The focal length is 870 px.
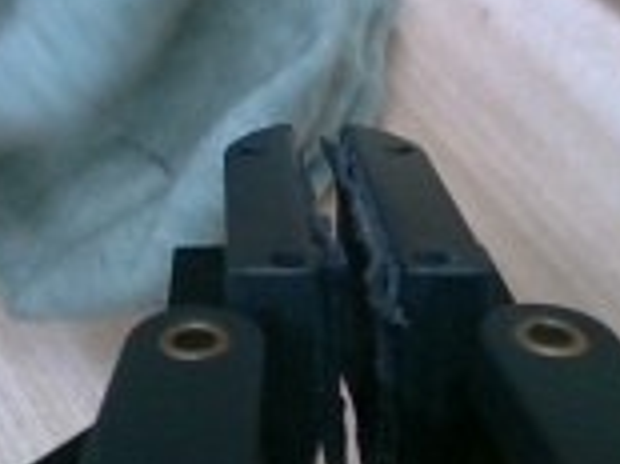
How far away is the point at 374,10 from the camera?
0.152 meters

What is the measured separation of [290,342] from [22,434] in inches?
3.89

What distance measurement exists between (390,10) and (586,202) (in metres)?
0.048

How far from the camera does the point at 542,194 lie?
14.6cm

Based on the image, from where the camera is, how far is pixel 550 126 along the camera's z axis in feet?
0.486

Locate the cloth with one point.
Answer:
[138, 94]

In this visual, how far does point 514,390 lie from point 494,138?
0.094 meters

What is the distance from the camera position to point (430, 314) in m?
0.067

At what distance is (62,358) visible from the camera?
6.03 inches

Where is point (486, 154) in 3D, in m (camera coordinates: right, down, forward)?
(0.029, -0.013, 0.149)

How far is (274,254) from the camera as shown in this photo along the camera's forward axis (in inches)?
2.75

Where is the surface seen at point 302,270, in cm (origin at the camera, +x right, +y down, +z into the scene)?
(-0.1, 0.3, 6.7)

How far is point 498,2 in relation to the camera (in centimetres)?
15.4

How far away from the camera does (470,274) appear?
0.219ft
